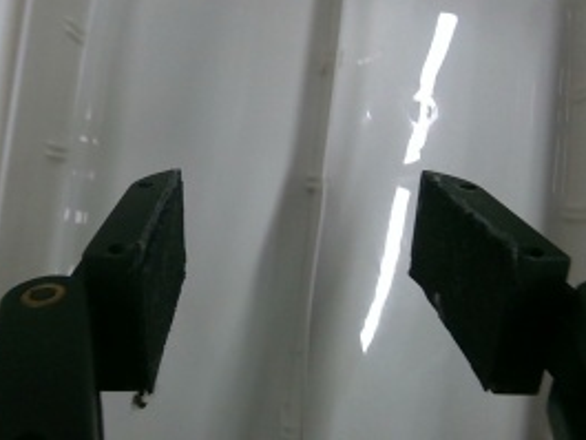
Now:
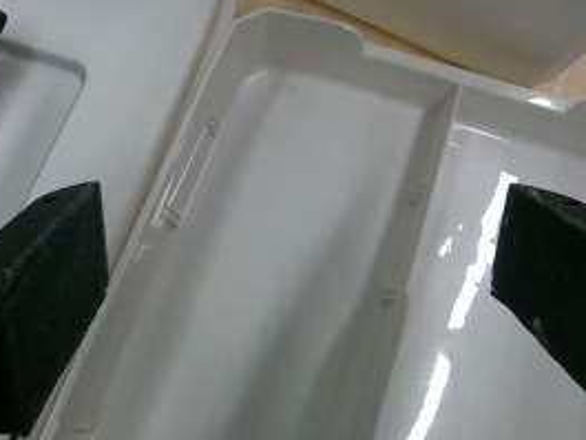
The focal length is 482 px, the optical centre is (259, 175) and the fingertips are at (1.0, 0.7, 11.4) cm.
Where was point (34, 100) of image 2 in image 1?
out of view
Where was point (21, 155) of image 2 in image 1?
out of view
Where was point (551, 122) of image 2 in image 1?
out of view
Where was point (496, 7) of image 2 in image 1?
out of view
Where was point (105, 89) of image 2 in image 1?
out of view
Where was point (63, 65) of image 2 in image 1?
out of view
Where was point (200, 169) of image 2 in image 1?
[73, 87]
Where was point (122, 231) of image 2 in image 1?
out of view
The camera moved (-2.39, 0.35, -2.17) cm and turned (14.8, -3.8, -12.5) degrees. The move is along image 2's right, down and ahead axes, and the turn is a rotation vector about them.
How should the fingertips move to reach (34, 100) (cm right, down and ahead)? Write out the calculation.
Match in image 1: out of view, so can't triangulate
Depth ~ 17.5 cm
Right of the camera = (x - centre x) * depth / focal length = (34 - 259) * 17.5 / 482 = -8.2 cm
Down from the camera = (y - centre y) * depth / focal length = (100 - 175) * 17.5 / 482 = -2.7 cm
Offset = (right, down, depth) - fingertips = (-8.2, -2.7, 17.5) - (1.0, 0.7, 11.4) = (-9.2, -3.4, 6.1) cm
Is that point where the fingertips would close? no
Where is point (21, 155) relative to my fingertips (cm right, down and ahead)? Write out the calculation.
Match in image 1: out of view, so can't triangulate
Depth ~ 16.9 cm
Right of the camera = (x - centre x) * depth / focal length = (21 - 259) * 16.9 / 482 = -8.3 cm
Down from the camera = (y - centre y) * depth / focal length = (155 - 175) * 16.9 / 482 = -0.7 cm
Offset = (right, down, depth) - fingertips = (-8.3, -0.7, 16.9) - (1.0, 0.7, 11.4) = (-9.3, -1.4, 5.5) cm
Is that point where the fingertips would close? no
